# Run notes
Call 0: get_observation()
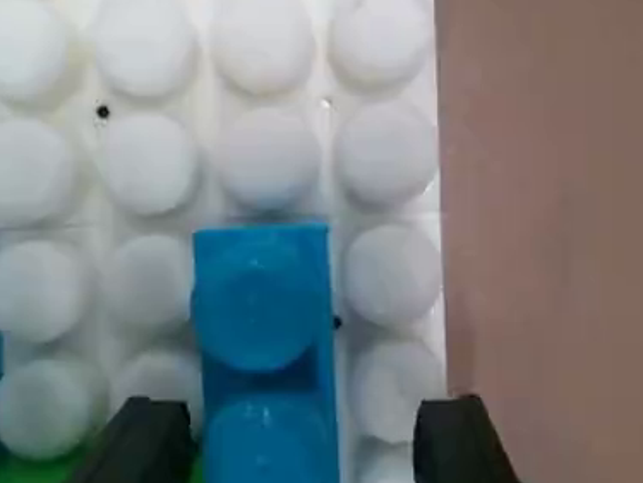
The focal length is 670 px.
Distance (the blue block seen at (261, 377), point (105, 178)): 70 mm
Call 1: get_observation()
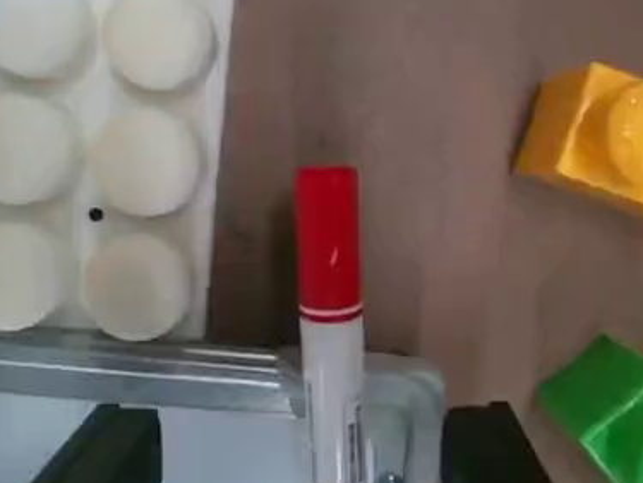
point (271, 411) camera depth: 183 mm
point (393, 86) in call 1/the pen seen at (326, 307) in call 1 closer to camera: the pen seen at (326, 307) in call 1
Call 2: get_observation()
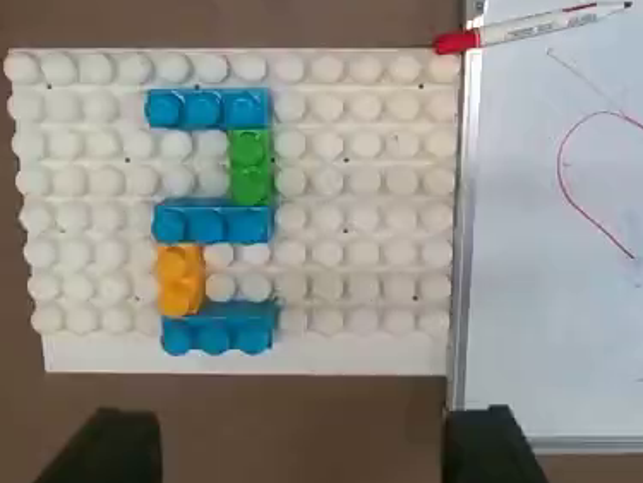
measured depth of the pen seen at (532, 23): 528 mm
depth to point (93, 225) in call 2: 586 mm
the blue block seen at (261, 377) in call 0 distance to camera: 144 mm
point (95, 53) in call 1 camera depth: 166 mm
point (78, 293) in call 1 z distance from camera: 174 mm
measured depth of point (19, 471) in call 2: 680 mm
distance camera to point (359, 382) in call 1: 167 mm
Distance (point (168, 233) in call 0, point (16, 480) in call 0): 74 mm
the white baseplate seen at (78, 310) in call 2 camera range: 602 mm
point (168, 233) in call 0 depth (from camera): 180 mm
